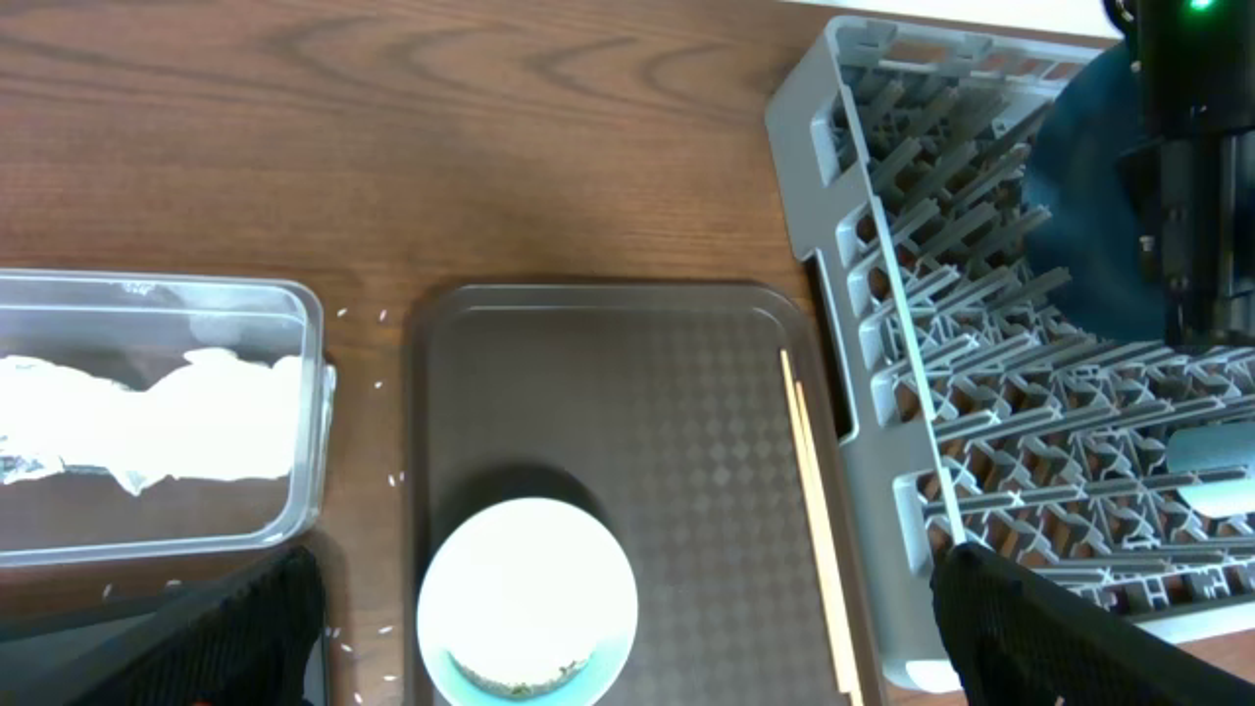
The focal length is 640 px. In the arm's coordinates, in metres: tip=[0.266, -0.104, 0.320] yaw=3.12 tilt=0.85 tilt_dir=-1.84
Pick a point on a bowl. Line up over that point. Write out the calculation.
Bowl: pixel (524, 601)
Spot straight below the gripper: (488, 586)
Gap right in the image ≈ 0.021 m
Gap up in the image ≈ -0.008 m
Image right, in the arm's axes = (cos(yaw), sin(yaw)) = (cos(3.12), sin(3.12)) = (-1.000, 0.022)
Image up, in the arm's axes = (-sin(yaw), cos(yaw)) = (-0.022, -1.000)
Move = gap right · image right + gap up · image up = 0.021 · (-1.000, 0.022) + (-0.008) · (-0.022, -1.000) = (-0.021, 0.008) m
Goal = tip + move = (0.266, -0.104) + (-0.021, 0.008) = (0.245, -0.096) m
Distance to move = √((-0.021)² + 0.008²) = 0.022 m
Lined up already (within 0.02 m)? 0.022 ≥ 0.02, so no
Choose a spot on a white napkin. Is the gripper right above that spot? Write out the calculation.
White napkin: pixel (159, 410)
Spot straight below the gripper: (488, 586)
Gap right in the image ≈ -0.188 m
Gap up in the image ≈ 0.089 m
Image right, in the arm's axes = (cos(yaw), sin(yaw)) = (cos(3.12), sin(3.12)) = (-1.000, 0.022)
Image up, in the arm's axes = (-sin(yaw), cos(yaw)) = (-0.022, -1.000)
Move = gap right · image right + gap up · image up = -0.188 · (-1.000, 0.022) + 0.089 · (-0.022, -1.000) = (0.186, -0.093) m
Goal = tip + move = (0.266, -0.104) + (0.186, -0.093) = (0.452, -0.197) m
Distance to move = √(0.186² + (-0.093)²) = 0.208 m
Lined up (within 0.02 m)? 0.208 ≥ 0.02, so no
